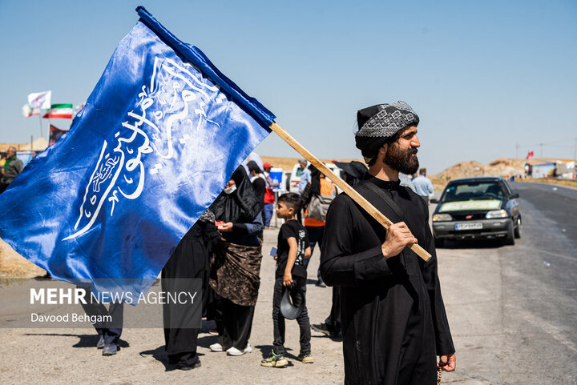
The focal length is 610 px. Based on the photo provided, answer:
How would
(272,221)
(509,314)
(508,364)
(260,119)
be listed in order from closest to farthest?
(260,119) → (508,364) → (509,314) → (272,221)

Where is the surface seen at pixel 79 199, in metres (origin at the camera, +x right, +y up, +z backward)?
(-1.33, -0.05, -3.88)

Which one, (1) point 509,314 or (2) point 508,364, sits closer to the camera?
(2) point 508,364

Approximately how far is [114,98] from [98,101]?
0.13m

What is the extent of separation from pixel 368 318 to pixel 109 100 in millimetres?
2200

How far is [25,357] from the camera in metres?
6.14

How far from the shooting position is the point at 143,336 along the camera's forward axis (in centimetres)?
713

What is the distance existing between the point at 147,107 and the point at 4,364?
142 inches

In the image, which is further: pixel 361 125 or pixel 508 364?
pixel 508 364

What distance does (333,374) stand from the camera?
18.4 feet

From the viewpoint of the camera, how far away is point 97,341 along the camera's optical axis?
6934 mm

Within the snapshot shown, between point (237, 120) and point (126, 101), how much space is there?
2.51 ft

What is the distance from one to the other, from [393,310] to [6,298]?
7.87 metres

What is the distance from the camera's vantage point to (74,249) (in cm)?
379

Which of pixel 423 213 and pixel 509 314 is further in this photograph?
pixel 509 314

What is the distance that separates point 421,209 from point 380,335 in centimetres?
69

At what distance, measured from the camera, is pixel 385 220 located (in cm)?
280

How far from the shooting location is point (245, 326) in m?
6.41

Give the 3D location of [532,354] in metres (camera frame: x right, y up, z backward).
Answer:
(2.45, -1.63, -6.11)

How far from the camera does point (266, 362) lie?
5.94m

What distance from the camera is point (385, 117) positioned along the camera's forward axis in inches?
116

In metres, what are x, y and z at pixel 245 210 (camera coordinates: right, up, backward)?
(-0.45, -0.20, -6.45)

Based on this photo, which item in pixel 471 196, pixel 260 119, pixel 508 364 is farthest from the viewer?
pixel 471 196
